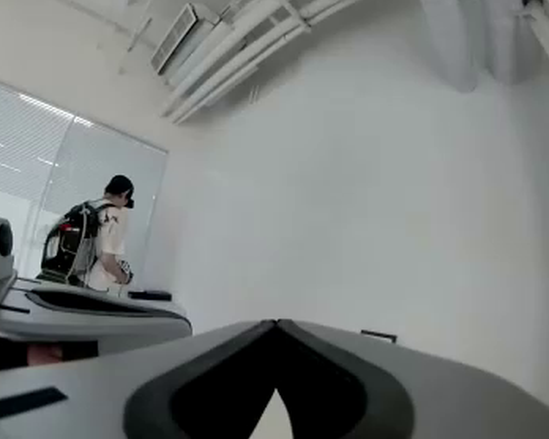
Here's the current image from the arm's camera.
The photo places point (x=234, y=136) at a depth of 2.14m.
The distance from the camera to point (x=136, y=183) is 2.34m.
Point (x=455, y=103) lies at roughly 0.83m from the camera.
